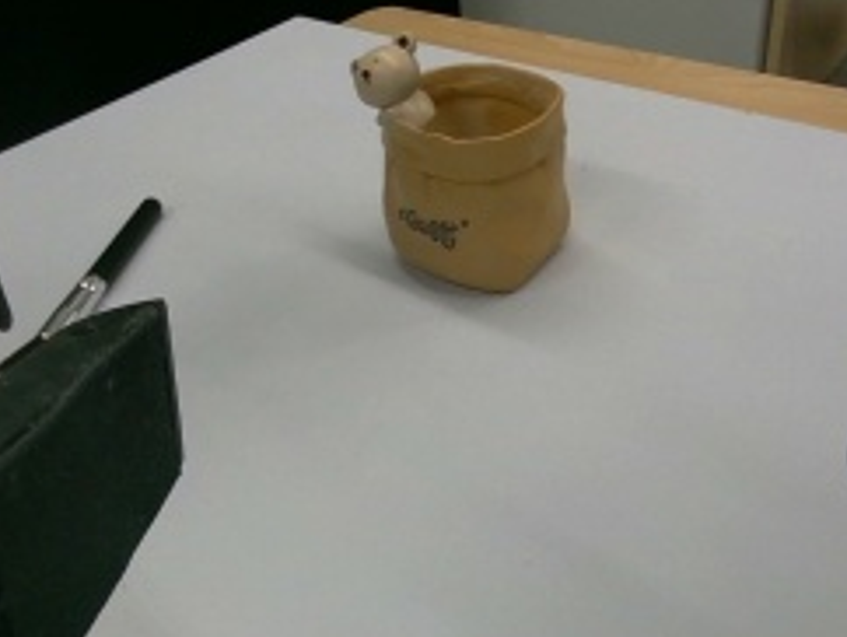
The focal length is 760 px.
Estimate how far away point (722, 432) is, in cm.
26.2
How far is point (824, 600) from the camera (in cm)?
21.2
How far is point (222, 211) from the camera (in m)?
0.420
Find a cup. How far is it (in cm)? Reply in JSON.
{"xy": [477, 180], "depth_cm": 29.8}
